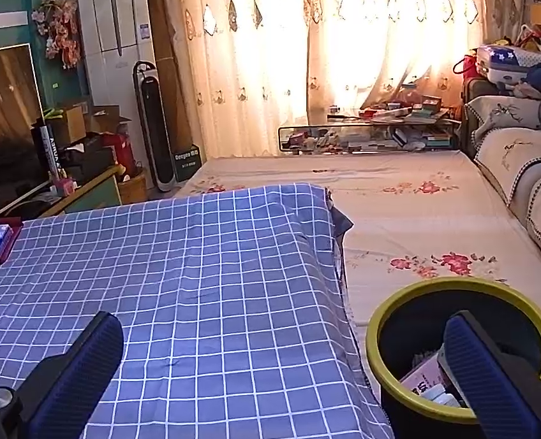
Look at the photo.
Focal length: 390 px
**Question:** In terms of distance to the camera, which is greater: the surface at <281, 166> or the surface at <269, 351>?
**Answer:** surface at <281, 166>

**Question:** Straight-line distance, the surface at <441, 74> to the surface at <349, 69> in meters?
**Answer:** 0.70

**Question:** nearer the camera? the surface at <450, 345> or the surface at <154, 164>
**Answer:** surface at <450, 345>

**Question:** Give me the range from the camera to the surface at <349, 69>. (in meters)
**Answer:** 2.74

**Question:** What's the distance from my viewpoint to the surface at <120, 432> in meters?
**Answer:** 0.29

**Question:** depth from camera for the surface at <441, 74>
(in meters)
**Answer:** 2.59

